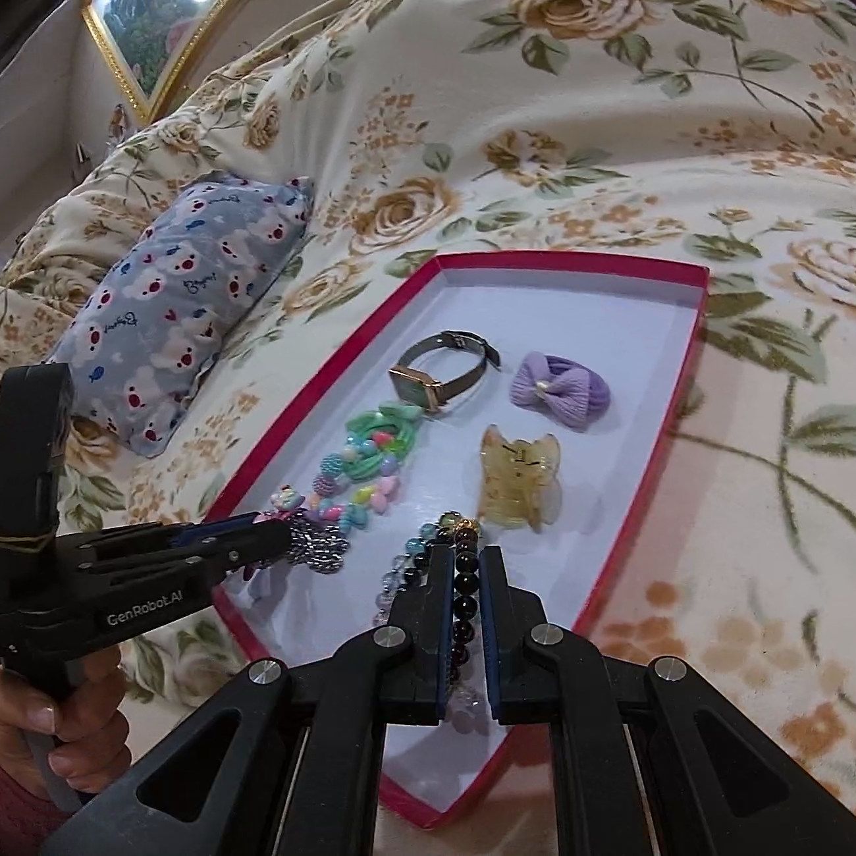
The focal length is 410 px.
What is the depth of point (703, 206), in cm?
26.8
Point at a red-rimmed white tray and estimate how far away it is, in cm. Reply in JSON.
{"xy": [623, 316], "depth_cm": 22.4}
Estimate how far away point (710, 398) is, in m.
0.171
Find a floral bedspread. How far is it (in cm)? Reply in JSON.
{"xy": [762, 592], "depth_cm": 10.7}
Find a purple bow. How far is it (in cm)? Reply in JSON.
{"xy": [575, 394], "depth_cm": 18.1}
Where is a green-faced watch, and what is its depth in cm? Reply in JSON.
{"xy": [414, 384], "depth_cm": 22.2}
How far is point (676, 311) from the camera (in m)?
0.211
